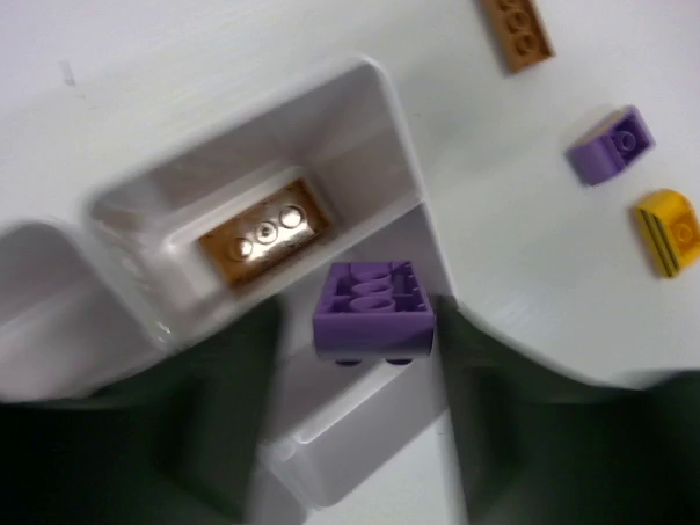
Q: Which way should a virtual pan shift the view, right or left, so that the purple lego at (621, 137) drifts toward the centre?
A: right
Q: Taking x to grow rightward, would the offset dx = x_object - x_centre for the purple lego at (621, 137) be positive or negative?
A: positive
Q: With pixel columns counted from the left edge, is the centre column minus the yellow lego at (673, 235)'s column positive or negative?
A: negative
